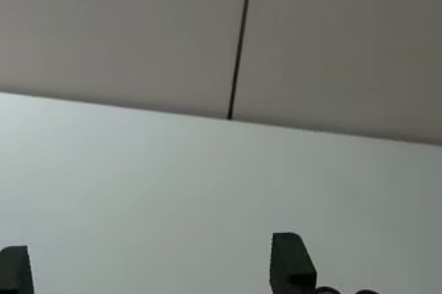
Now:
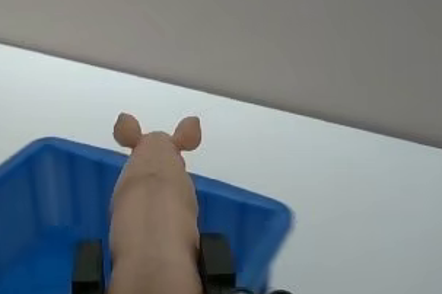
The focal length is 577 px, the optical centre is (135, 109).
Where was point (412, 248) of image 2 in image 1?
[110, 199]
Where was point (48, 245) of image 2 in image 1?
out of view
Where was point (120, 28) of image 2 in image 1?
out of view
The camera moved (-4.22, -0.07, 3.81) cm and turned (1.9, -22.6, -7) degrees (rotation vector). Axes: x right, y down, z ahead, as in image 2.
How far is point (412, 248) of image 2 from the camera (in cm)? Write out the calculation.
Same point in image 1: (110, 199)
Lens distortion: small
Corrected for the turn = (110, 199) rotated by (-1.9, 22.6, 7) degrees = (333, 236)
Parallax in x = 333 − 412 = -79 px
Pixels from centre = 333 − 135 = 198 px
Depth = (focal length × move right − pixels from centre × move ahead) ÷ parallax = (577 × (-4.22) − 198 × 3.81) ÷ (-79) = (-2434.94 − 754.38) ÷ (-79) = -3189.32 ÷ (-79) = 40.4 cm
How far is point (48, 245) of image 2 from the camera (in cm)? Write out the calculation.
Same point in image 1: out of view, so can't triangulate
Depth ≈ 39.9 cm
